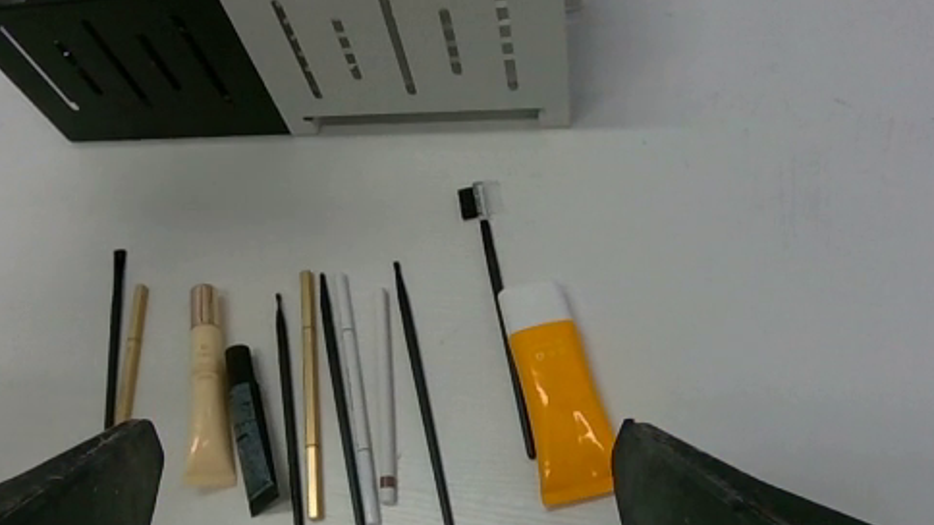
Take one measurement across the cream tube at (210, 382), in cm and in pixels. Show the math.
Actual size: about 12.3 cm
Edges: (210, 286), (210, 487)
Size in pixels = 487 - 286 = 201 px
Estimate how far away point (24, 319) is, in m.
0.52
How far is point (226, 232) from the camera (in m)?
0.50
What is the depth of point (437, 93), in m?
0.46
